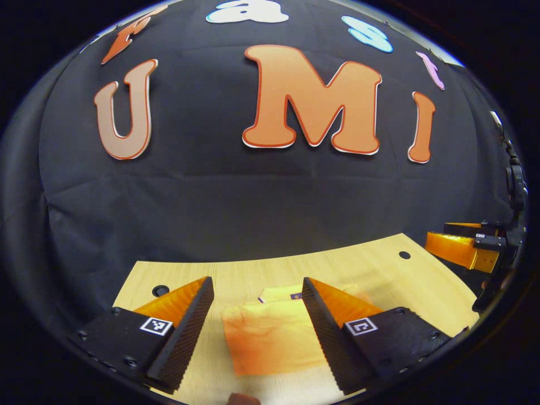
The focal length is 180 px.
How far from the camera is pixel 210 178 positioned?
0.411 m

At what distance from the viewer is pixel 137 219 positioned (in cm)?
42.7

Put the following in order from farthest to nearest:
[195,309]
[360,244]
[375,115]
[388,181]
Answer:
[360,244] → [388,181] → [375,115] → [195,309]

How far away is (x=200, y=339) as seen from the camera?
0.269m

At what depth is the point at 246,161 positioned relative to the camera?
0.402 meters

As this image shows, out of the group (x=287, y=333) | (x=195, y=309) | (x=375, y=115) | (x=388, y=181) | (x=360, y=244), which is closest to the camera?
(x=195, y=309)

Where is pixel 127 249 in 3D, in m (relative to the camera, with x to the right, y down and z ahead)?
(-0.484, 0.180, 0.455)

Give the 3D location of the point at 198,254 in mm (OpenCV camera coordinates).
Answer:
(-231, 193, 533)

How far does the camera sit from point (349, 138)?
0.396 m

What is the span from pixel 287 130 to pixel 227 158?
0.153m

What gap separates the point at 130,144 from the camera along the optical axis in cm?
32.2

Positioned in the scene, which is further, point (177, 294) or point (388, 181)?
point (388, 181)

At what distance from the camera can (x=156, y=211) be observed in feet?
1.414

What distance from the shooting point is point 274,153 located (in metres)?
0.403

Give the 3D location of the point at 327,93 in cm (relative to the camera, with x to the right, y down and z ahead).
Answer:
(14.0, -29.3, 33.8)

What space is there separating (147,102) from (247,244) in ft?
1.743

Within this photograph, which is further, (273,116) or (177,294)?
(273,116)

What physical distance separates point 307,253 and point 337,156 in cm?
38.5

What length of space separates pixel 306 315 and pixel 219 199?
400 millimetres

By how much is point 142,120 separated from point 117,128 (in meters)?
0.085

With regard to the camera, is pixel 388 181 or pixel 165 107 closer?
pixel 165 107

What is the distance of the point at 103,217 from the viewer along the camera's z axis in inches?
15.11

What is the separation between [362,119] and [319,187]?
24.2 cm
